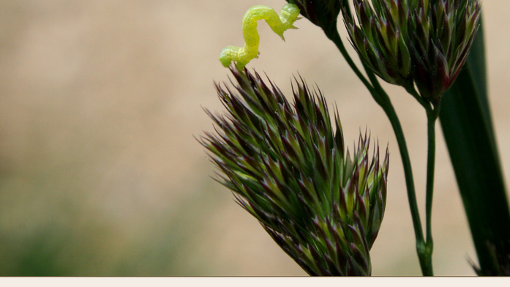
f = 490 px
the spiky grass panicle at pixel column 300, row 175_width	1.1 centimeters
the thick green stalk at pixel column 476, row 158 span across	0.5 centimeters
